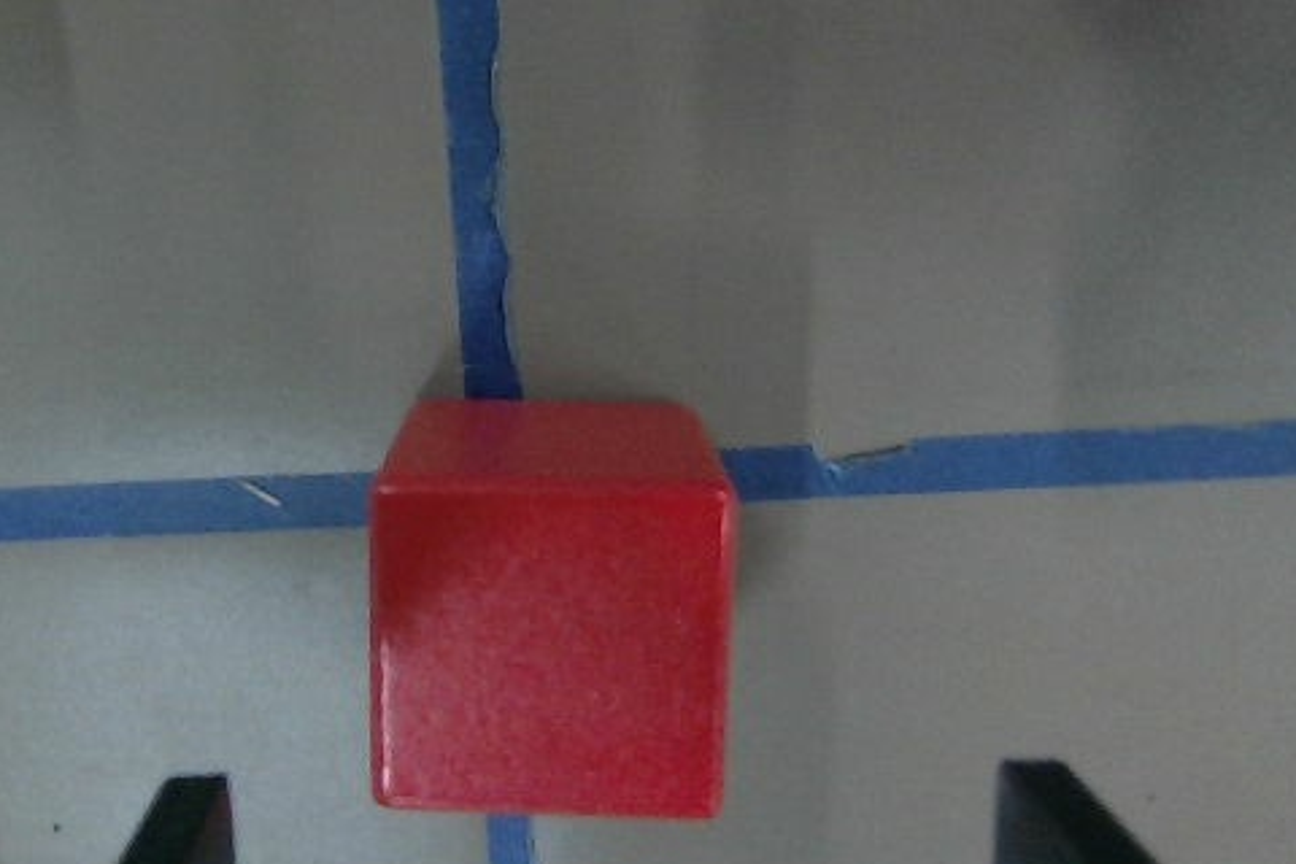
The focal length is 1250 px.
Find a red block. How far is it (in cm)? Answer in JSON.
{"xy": [552, 538], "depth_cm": 16.6}
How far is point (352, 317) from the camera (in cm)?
21.4
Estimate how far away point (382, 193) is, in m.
0.209
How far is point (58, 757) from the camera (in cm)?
23.2
